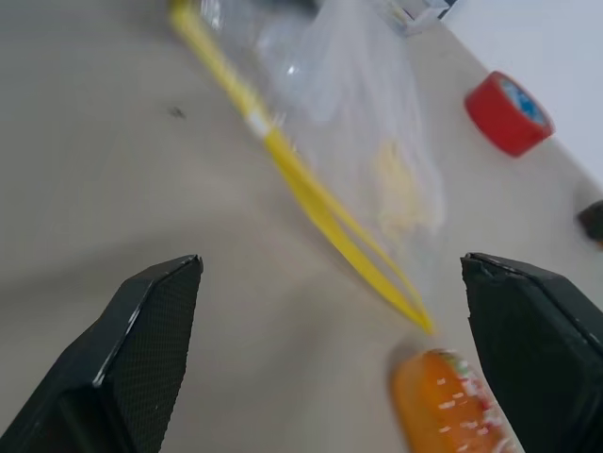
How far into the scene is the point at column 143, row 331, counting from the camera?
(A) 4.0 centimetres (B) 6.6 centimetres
B
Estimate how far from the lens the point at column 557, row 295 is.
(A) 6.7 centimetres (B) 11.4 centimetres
A
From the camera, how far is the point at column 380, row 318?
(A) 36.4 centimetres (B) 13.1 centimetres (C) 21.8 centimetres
C
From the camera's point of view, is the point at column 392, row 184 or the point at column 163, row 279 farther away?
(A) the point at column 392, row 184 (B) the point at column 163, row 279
A
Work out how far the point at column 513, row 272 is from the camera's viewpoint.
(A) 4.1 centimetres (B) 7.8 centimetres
B
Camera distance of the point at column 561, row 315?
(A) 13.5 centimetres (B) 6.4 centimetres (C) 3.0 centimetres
B
